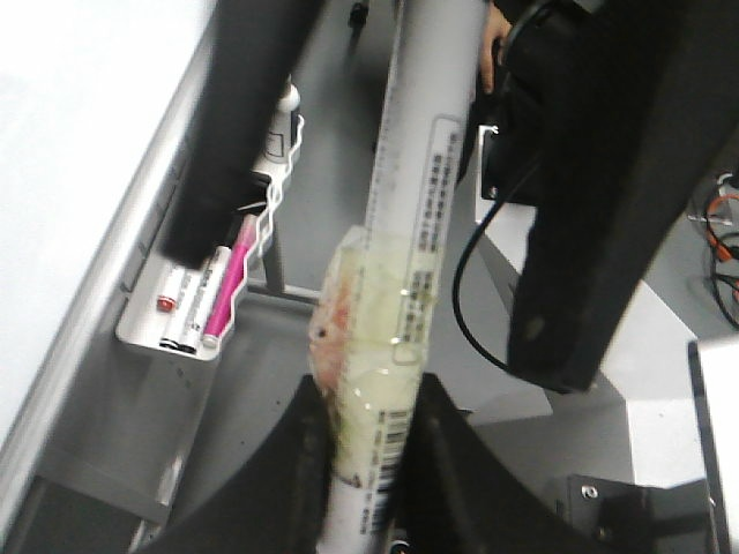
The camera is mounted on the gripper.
**Question:** Estimate the distance that separates the surface at (x=72, y=133) and the surface at (x=218, y=468). Use centimeters. Answer in JSON.
**Answer:** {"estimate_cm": 85.2}

**Question:** What's the range from the camera to the surface at (x=72, y=133)? Use centimeters. Answer in JSON.
**Answer:** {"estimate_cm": 34.3}

**Question:** I'm checking: the white marker at (x=422, y=139) further than 10 centimeters from the camera? Answer in JSON.
**Answer:** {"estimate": false}

